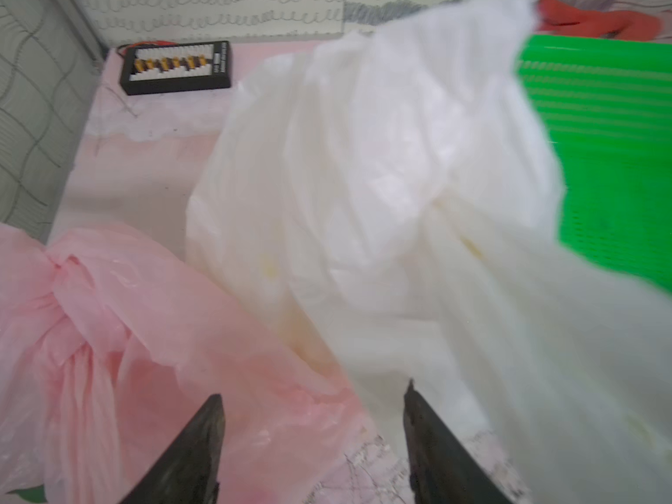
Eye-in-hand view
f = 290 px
### Estimate the distance from the camera to the surface at 138,21. In cm, please. Tell me briefly.
Roughly 40.8 cm from the viewpoint.

### What's the length of the vector from the surface at 431,488 to the surface at 335,459? In cm, please. Tell me briefly.
Around 16.6 cm, point to point.

### How far does the surface at 138,21 sit from the surface at 247,55? In cm, please. Tell me briefly.
Straight line: 17.6 cm.

### Estimate the camera's range to the surface at 648,214. In cm, please. Tell me briefly.
I'd say 34.2 cm.

